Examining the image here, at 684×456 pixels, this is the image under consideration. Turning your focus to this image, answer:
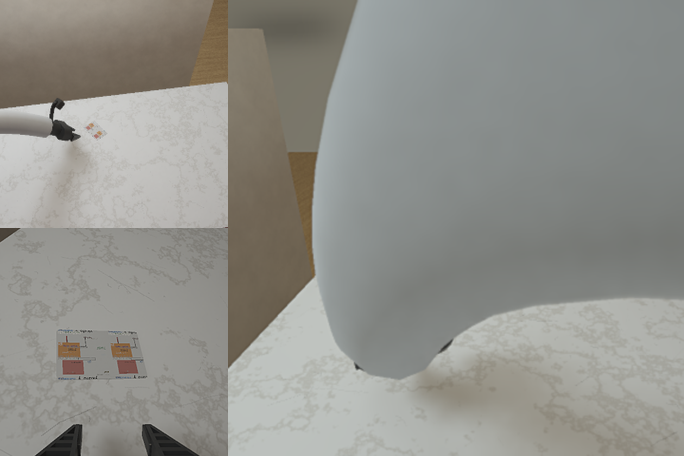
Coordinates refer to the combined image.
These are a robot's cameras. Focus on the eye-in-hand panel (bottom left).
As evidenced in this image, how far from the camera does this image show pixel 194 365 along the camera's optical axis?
9.19 inches

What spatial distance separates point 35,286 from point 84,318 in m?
0.07

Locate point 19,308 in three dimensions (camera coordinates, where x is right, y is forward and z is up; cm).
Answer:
(-9.8, 21.5, 3.4)

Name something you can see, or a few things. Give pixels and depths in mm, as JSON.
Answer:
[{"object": "card", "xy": [98, 355], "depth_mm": 208}]

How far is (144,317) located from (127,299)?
32 millimetres

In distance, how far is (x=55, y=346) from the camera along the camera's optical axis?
202mm

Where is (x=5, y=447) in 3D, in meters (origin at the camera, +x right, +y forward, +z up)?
(-0.077, 0.148, -0.075)

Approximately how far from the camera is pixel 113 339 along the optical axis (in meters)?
0.22

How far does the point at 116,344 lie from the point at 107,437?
88 millimetres

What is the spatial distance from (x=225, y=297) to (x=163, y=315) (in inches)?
4.46

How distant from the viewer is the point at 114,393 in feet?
0.63

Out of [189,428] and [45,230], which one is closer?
[189,428]

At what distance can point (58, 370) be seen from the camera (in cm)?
18.9

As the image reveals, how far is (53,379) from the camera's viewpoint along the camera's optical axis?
184 millimetres

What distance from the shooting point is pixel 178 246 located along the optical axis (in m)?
0.36

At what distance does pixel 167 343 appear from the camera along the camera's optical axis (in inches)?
9.45
